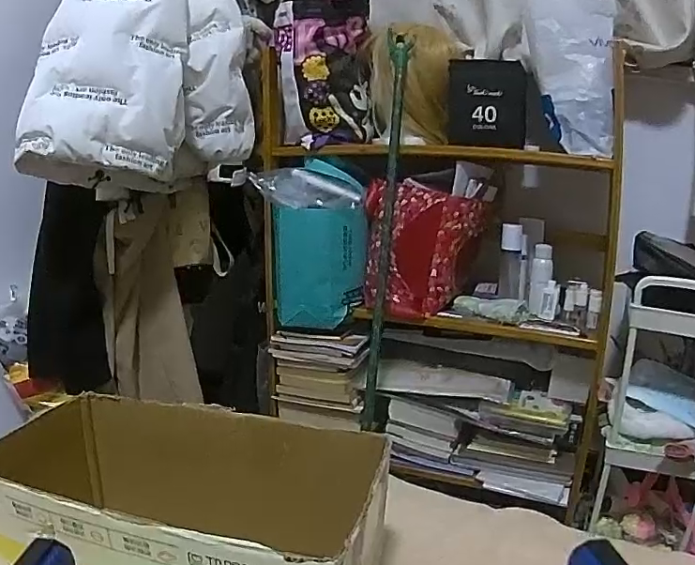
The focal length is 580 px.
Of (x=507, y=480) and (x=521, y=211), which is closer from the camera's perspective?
(x=507, y=480)

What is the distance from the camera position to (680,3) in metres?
0.911

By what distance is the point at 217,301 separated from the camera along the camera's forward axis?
1.295 m

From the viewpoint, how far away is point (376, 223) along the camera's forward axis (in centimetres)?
109.7

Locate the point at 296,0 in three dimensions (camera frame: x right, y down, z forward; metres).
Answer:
(-0.090, -0.548, 1.022)

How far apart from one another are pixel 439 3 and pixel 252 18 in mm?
409

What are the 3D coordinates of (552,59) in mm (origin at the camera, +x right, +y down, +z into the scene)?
(368, -413, 952)

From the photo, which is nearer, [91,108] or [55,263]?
[91,108]

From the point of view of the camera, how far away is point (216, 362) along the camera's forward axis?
1.261 meters

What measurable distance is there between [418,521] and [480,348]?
697mm

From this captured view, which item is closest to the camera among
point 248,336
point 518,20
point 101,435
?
point 101,435

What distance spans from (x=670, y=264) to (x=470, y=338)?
44.4 cm

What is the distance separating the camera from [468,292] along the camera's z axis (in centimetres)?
119.4

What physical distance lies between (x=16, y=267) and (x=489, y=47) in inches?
45.72

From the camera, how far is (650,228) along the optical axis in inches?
44.72

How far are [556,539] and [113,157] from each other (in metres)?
0.836

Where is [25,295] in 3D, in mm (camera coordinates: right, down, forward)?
(-762, 6, 1232)

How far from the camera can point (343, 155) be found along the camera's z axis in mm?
1126

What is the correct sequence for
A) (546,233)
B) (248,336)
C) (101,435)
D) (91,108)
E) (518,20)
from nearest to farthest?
(101,435), (91,108), (518,20), (546,233), (248,336)

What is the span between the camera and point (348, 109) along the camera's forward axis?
1.133 metres

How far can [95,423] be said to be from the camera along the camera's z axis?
415 mm

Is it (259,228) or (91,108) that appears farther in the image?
(259,228)

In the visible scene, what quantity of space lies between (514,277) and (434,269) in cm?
16.9
